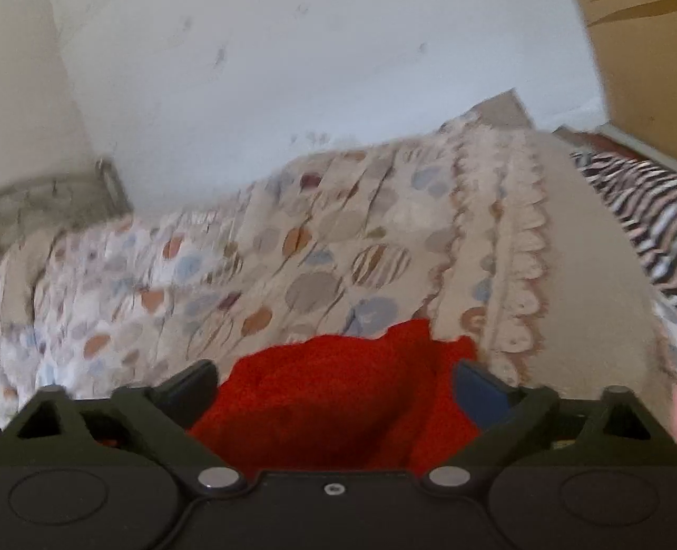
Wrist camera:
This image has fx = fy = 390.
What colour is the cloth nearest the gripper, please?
Bright red

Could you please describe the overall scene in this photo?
The view looks over a black gripper towards a bed-like surface spread with patterned fabric, with a bright piece of cloth lying close to the gripper. A plain, marked wall rises behind it. Another patterned cloth and a box-like object are at the right side.

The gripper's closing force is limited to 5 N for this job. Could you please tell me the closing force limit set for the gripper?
The gripper's closing force is limited to 5 N.

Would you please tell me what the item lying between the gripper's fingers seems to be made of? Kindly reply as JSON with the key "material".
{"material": "fabric"}

From the camera, how far is the spot at (657, 154) in mm?
Maybe 693 millimetres.

